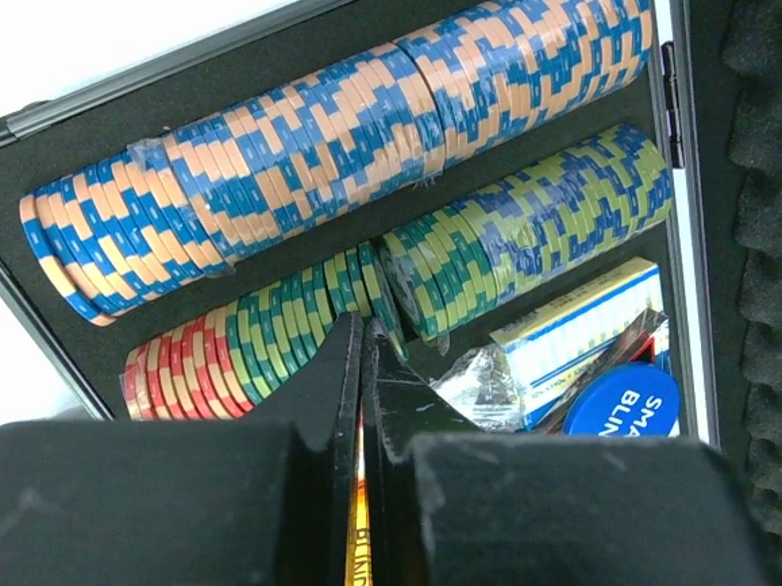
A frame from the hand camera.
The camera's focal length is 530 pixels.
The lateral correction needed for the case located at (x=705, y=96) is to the right.
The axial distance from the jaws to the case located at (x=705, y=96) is 7.0 cm.
